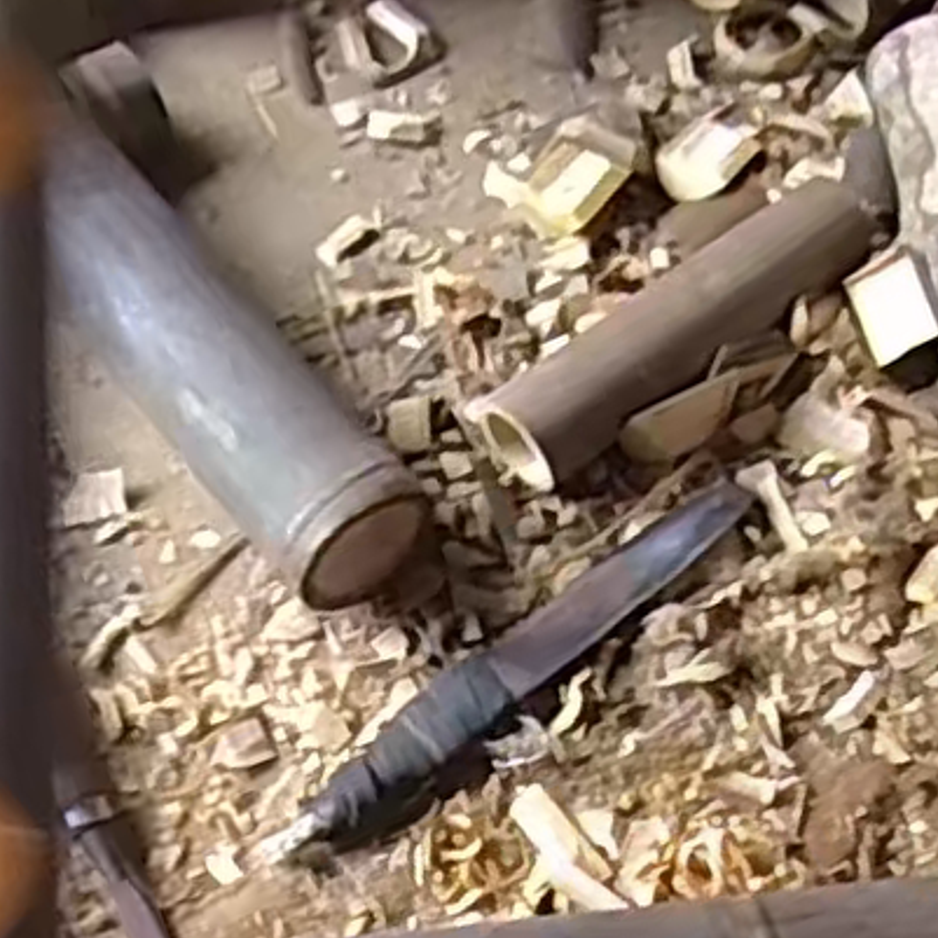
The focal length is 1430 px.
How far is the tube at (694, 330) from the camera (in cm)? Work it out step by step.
Edge pixels: (494, 462), (867, 204)
True span across the line of sight ≈ 22.7 cm
Span in pixels = sqrt((867 - 494)^2 + (462 - 204)^2) = 454 px
Distance = focal length * true span / span in pixels = 1430 * 22.7 / 454 = 71.5 cm
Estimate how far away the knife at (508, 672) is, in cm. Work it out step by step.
Edge pixels: (298, 863), (716, 483)
True span across the line of sight ≈ 26.1 cm
Span in pixels = sqrt((716 - 298)^2 + (863 - 483)^2) = 565 px
Distance = focal length * true span / span in pixels = 1430 * 26.1 / 565 = 66.1 cm
